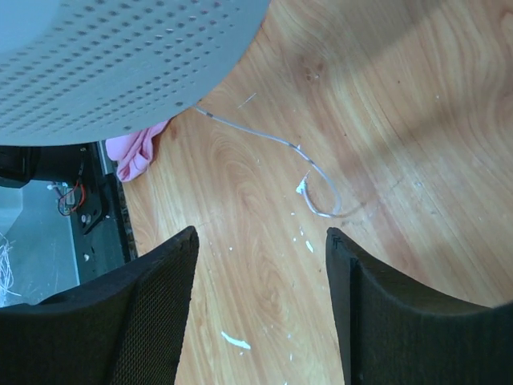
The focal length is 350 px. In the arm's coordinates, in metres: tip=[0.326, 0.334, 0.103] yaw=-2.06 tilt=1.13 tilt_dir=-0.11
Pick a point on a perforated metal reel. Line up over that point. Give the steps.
Perforated metal reel: pixel (68, 71)
Spot straight below the gripper: (354, 235)
Offset right in the picture ≈ -0.026 m
Offset up in the picture ≈ 0.054 m
Picture right, in the arm's axes = (cos(yaw), sin(yaw)) = (cos(-2.06), sin(-2.06)) = (-0.470, -0.883)
Picture up, in the arm's axes = (-sin(yaw), cos(yaw)) = (0.883, -0.470)
Move = offset right · picture right + offset up · picture up = -0.026 · (-0.470, -0.883) + 0.054 · (0.883, -0.470) = (0.060, -0.002) m
Target = tip + move = (0.326, 0.334) + (0.060, -0.002) = (0.386, 0.332) m
Length of the move = √(0.060² + (-0.002)²) = 0.060 m
Lined up already (within 0.02 m)? 0.060 ≥ 0.02, so no
